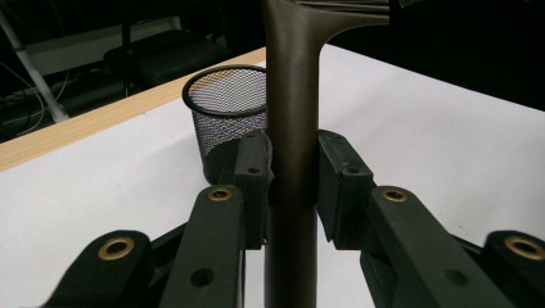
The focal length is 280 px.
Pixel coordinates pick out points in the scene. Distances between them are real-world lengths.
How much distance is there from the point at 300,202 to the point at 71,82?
6.978 ft

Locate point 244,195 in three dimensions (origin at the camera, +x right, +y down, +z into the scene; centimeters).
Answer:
(-0.8, 1.1, 7.6)

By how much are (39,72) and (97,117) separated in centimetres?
122.6

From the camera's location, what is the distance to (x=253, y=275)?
0.718 feet

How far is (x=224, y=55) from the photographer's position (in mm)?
1083

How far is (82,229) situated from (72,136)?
0.629 feet

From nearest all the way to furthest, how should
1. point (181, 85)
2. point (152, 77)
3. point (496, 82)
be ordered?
point (181, 85), point (496, 82), point (152, 77)

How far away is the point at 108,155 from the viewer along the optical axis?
32.2 centimetres

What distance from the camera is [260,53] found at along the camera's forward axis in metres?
0.570

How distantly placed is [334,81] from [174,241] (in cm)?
42.5

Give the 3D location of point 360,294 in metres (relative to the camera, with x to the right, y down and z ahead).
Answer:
(0.066, 0.105, 0.208)

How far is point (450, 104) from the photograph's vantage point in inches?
15.78

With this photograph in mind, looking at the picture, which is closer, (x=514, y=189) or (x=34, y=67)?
(x=514, y=189)

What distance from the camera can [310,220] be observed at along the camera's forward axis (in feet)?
0.315

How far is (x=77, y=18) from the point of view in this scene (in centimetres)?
137.3

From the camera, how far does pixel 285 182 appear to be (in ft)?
0.305

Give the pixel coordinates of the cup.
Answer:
(226, 112)

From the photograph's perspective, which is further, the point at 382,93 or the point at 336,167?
the point at 382,93
